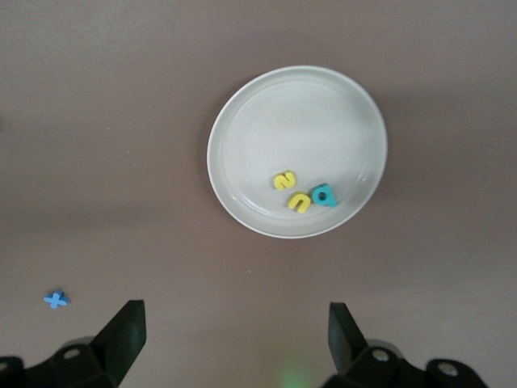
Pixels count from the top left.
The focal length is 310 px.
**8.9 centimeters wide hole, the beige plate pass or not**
no

